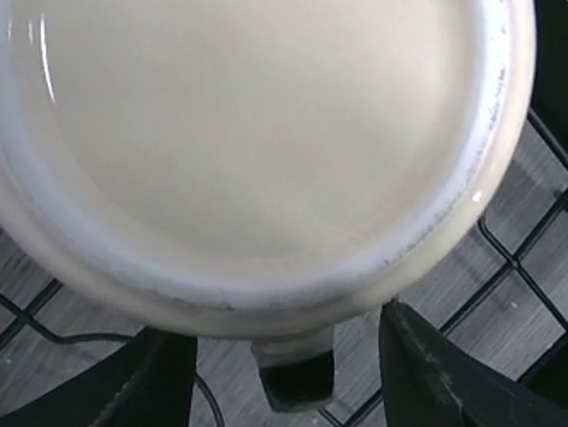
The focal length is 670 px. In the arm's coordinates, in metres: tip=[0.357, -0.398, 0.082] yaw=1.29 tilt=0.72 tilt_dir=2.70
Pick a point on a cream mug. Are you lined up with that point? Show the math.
Cream mug: at (232, 45)
Spot straight below the gripper: (293, 314)
Error right in the picture ≈ -0.014 m
Error up in the picture ≈ 0.052 m
Picture right, in the arm's axes = (cos(yaw), sin(yaw)) = (cos(1.29), sin(1.29)) = (0.277, 0.961)
Picture up, in the arm's axes = (-sin(yaw), cos(yaw)) = (-0.961, 0.277)
Move = error right · picture right + error up · picture up = -0.014 · (0.277, 0.961) + 0.052 · (-0.961, 0.277) = (-0.054, 0.001) m
Target = tip + move = (0.357, -0.398) + (-0.054, 0.001) = (0.303, -0.397) m
Length of the move = √((-0.054)² + 0.001²) = 0.054 m
Lined up (within 0.02 m)? 0.054 ≥ 0.02, so no
